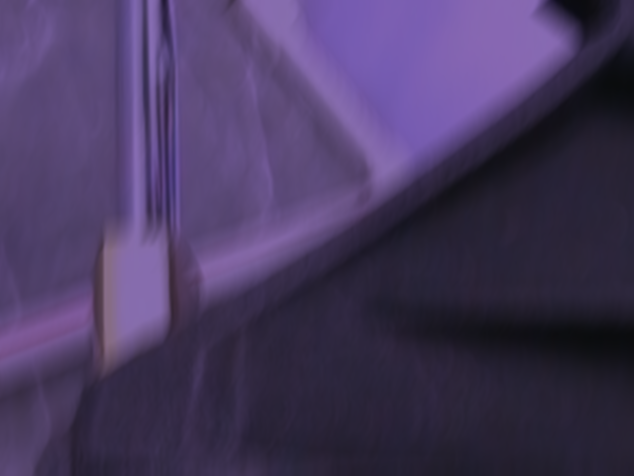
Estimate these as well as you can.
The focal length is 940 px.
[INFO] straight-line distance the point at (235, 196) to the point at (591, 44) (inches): 20.1
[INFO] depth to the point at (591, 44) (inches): 4.6
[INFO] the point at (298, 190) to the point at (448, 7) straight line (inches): 8.8
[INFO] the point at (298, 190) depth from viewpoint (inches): 26.6
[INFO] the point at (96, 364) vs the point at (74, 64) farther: point at (74, 64)
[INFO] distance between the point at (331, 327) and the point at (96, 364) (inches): 1.1
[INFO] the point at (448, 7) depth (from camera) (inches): 31.2
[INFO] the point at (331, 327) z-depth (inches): 4.2
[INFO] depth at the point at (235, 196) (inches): 24.4
